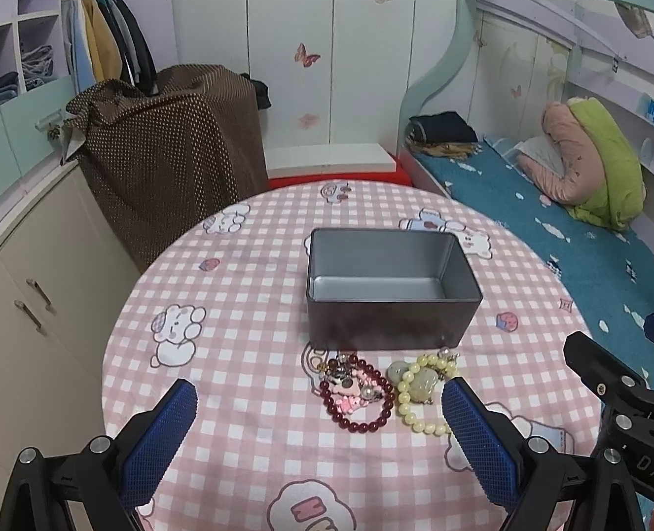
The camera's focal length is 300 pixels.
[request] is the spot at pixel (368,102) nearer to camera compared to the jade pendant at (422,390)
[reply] Nope
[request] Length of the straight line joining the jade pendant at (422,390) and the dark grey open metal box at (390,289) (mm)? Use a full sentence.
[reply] Measured in 3D, the distance from the jade pendant at (422,390) to the dark grey open metal box at (390,289) is 125mm.
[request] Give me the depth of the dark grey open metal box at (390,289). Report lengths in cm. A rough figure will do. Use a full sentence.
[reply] The camera is separated from the dark grey open metal box at (390,289) by 32cm.
